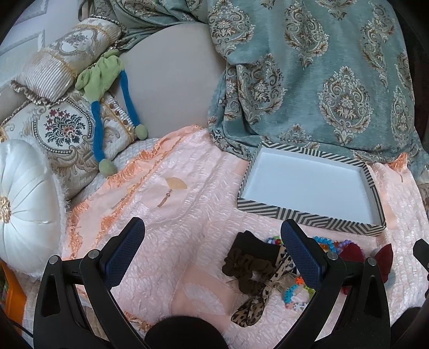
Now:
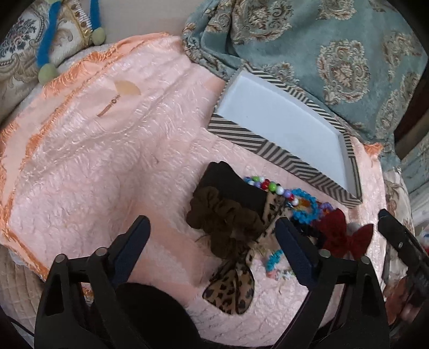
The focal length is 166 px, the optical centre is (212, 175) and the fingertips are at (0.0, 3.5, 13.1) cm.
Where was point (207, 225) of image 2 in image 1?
[236, 273]
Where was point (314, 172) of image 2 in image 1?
[326, 219]
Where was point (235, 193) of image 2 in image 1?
[255, 250]
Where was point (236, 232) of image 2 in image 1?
[257, 276]
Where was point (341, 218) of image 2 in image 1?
[356, 250]
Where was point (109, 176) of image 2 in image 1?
[171, 247]
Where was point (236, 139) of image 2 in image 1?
[259, 211]
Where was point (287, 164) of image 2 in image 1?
[302, 220]
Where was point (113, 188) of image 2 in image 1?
[174, 254]
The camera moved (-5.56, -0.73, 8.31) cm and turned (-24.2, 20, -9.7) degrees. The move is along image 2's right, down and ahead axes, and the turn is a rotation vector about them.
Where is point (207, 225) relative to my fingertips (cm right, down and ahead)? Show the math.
In image 1: (236, 273)
Lens distortion: noticeable, but triangulation still works here
Without the rotation = (236, 273) rotated by (24.2, -20, 9.7) degrees = (168, 192)
Parallax in x = 168 - 207 = -39 px
Pixels from centre = 168 - 212 = -44 px
Depth = (focal length * move right - pixels from centre * move ahead) / parallax = (166 * (-5.56) - (-44) * 8.31) / (-39) = (-922.96 - (-365.64)) / (-39) = -557.32 / (-39) = 14.3 cm
Right of the camera = (x - centre x) * depth / focal length = (207 - 212) * 14.3 / 166 = -0.4 cm
Down from the camera = (y - centre y) * depth / focal length = (225 - 175) * 14.3 / 166 = 4.3 cm
Offset = (right, down, depth) - fingertips = (-0.4, 4.3, 14.3) - (0.0, 3.5, 13.1) = (-0.4, 0.8, 1.2) cm
Between the fingers? maybe
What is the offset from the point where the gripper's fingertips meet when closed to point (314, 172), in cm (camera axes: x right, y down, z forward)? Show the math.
In image 1: (326, 219)
Lens distortion: too large to triangulate
Depth: about 21.3 cm
Right of the camera: about 15.2 cm
Down from the camera: about -0.5 cm
Offset = (right, down, depth) - fingertips = (15.2, -0.5, 21.3) - (0.0, 3.5, 13.1) = (15.2, -4.0, 8.2) cm
Between the fingers? no
